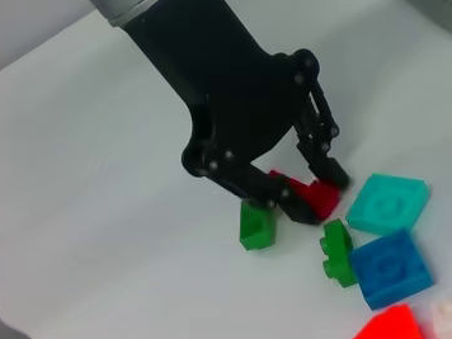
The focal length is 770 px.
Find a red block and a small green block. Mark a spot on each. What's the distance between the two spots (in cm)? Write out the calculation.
Red block: at (321, 196), depth ~ 42.3 cm
Small green block: at (257, 234), depth ~ 41.9 cm
Offset in the image plane ~ 4.1 cm
Depth offset = 42.3 - 41.9 = 0.4 cm
Straight-line distance = sqrt(offset in the image plane**2 + depth offset**2) = sqrt(4.1**2 + 0.4**2) = 4.1 cm
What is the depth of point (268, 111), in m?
0.382
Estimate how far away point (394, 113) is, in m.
0.461
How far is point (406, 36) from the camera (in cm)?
51.4
